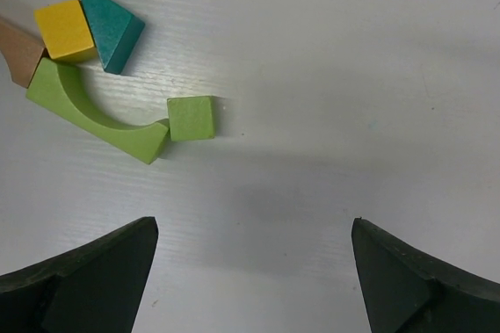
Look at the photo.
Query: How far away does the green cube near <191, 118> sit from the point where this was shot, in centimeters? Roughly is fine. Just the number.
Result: 19
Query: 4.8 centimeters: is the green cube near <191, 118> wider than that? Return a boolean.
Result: False
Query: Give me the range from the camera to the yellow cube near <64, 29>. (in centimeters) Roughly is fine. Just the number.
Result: 18
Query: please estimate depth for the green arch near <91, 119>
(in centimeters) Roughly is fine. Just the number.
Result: 19
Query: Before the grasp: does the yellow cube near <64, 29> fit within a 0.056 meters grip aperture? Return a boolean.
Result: True
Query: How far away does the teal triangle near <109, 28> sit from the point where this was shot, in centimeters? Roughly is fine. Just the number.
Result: 18
